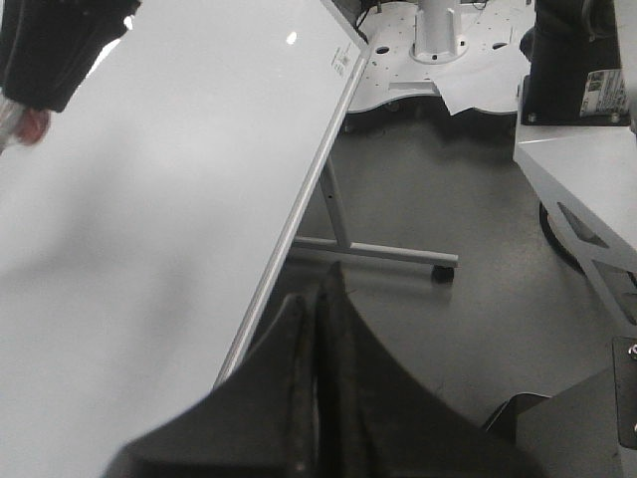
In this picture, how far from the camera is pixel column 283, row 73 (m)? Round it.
0.62
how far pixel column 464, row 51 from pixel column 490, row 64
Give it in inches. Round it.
5
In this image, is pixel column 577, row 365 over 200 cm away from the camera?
no
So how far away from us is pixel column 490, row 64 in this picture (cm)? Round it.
181
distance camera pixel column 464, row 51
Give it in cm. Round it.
190
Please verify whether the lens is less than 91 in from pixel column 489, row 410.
yes
